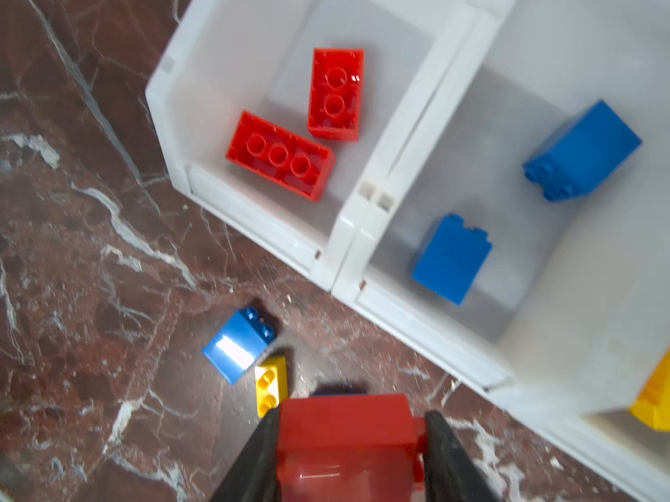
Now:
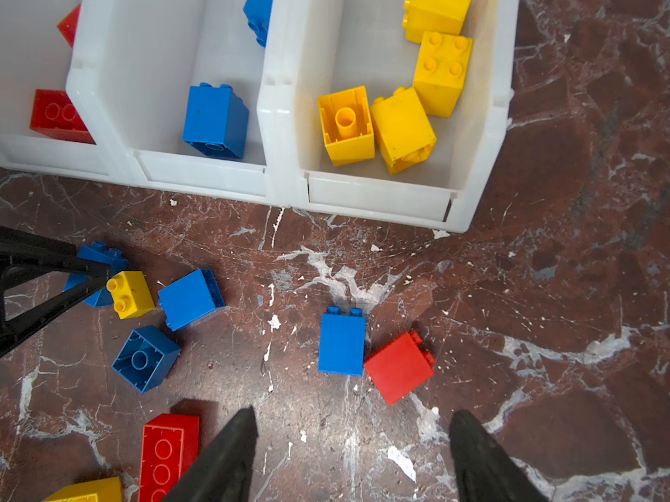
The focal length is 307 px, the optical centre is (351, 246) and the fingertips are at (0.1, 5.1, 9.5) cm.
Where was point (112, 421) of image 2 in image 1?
[206, 491]
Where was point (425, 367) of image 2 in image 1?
out of view
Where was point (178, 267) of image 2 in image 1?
[328, 373]
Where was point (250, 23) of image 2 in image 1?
[528, 170]
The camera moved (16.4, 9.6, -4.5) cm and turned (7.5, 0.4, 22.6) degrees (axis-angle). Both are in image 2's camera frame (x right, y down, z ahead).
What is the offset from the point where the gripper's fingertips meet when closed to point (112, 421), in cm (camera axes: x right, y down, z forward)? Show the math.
Match in image 1: (206, 491)
Lens distortion: small
Without the rotation = (206, 491) rotated by (-7.5, -0.4, -22.6) degrees = (312, 610)
Parallax in x = 312 - 112 = 200 px
Pixels from centre = 312 - 351 = -39 px
Depth = (focal length * move right - pixels from centre * move ahead) / parallax = (307 * 16.4 - (-39) * (-4.5)) / 200 = (5034.8 - 175.5) / 200 = 4859.3 / 200 = 24.3 cm
Right of the camera ≈ -19.0 cm
Down from the camera ≈ 13.0 cm
Offset = (right, down, depth) - fingertips = (-19.0, 13.0, 24.3) - (0.1, 5.1, 9.5) = (-19.1, 7.9, 14.8) cm
If I closed now, would that point be between the fingertips? no
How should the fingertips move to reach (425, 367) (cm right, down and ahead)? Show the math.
Match in image 1: out of view, so can't triangulate
Depth ≈ 21.0 cm
Right of the camera ≈ 5.1 cm
Down from the camera ≈ 7.7 cm
Offset = (right, down, depth) - fingertips = (5.1, 7.7, 21.0) - (0.1, 5.1, 9.5) = (5.0, 2.6, 11.5) cm
If I closed now, would that point be between the fingertips? no
